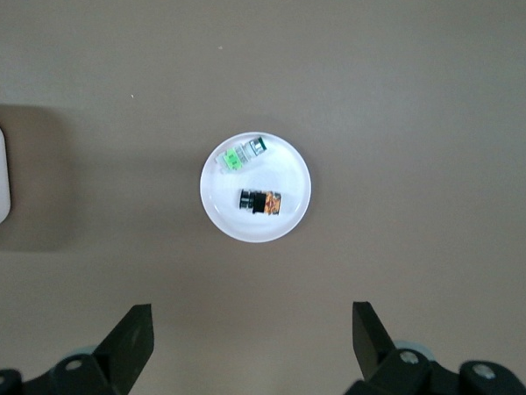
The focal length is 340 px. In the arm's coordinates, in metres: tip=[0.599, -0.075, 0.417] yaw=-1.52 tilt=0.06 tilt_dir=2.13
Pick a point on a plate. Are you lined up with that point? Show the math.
Plate: at (279, 170)
Going straight down, the gripper lands at: (277, 185)
Error right in the picture ≈ 0.002 m
Error up in the picture ≈ 0.025 m
Picture right, in the arm's axes = (cos(yaw), sin(yaw)) = (cos(-1.52), sin(-1.52)) = (0.051, -0.999)
Picture up, in the arm's axes = (-sin(yaw), cos(yaw)) = (0.999, 0.051)
Move = error right × picture right + error up × picture up = 0.002 × (0.051, -0.999) + 0.025 × (0.999, 0.051) = (0.025, -0.001) m
New position = tip + move = (0.599, -0.075) + (0.025, -0.001) = (0.624, -0.076) m
Distance to move = √(0.025² + (-0.001)²) = 0.025 m
Lined up (within 0.02 m)? 0.025 ≥ 0.02, so no
